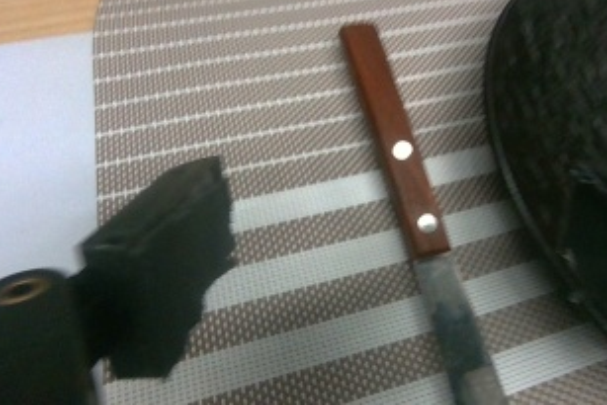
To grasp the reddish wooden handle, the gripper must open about 0.013 metres.
